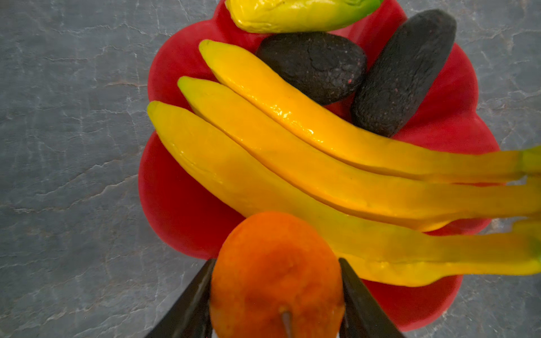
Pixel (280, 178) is 4.5 cm above the tabletop.
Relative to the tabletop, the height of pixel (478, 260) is 8.8 cm.
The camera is 17.2 cm above the tabletop.
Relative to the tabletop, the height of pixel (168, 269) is 0.0 cm.
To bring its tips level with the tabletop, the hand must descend 6.9 cm.
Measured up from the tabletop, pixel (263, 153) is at 4.9 cm.
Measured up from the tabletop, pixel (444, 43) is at 6.7 cm.
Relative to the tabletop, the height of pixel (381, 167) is 4.5 cm.
